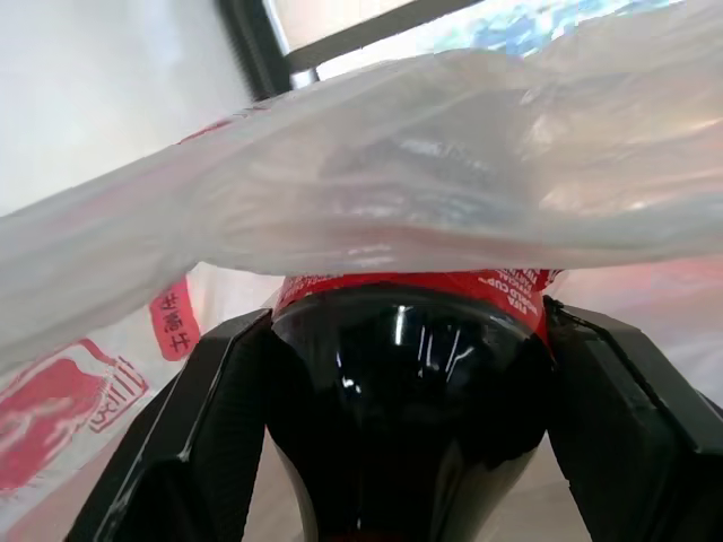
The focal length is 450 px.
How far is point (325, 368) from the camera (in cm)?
7.5
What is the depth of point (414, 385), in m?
0.072
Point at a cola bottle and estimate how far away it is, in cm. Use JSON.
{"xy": [410, 388], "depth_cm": 7.2}
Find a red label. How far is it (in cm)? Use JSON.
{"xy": [513, 290], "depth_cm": 8.3}
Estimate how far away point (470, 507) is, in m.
0.079
